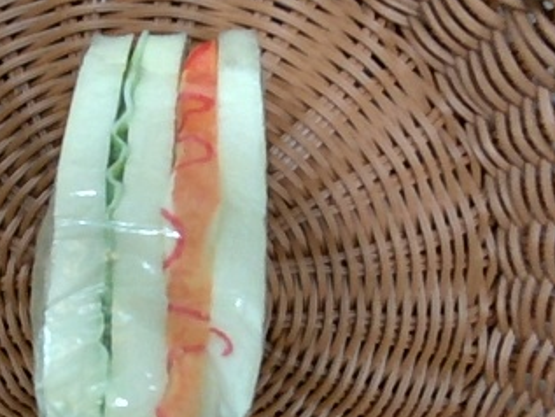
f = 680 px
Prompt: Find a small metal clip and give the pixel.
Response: Not in this picture

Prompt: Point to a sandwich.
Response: (149, 333)

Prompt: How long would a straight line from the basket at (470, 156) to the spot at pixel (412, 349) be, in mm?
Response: 64

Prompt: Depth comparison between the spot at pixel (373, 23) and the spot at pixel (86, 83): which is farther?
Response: spot at pixel (373, 23)

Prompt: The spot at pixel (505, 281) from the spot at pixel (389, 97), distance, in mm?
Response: 69

